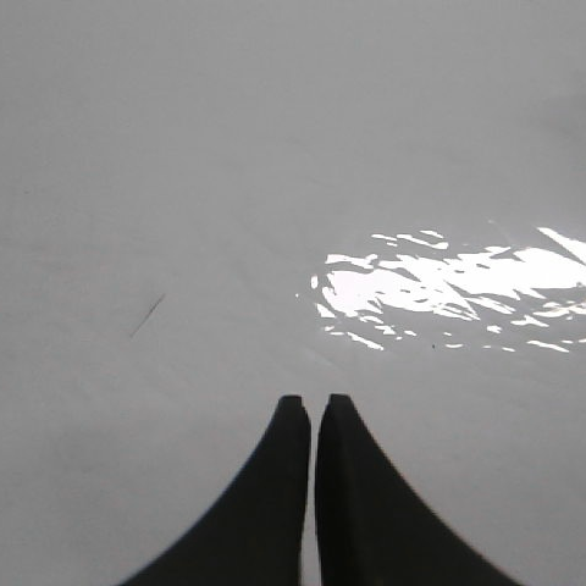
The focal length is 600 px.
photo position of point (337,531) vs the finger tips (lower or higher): lower
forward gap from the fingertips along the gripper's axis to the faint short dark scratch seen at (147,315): 82mm
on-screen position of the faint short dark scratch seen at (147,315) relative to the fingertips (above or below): above
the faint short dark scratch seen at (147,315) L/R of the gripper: left
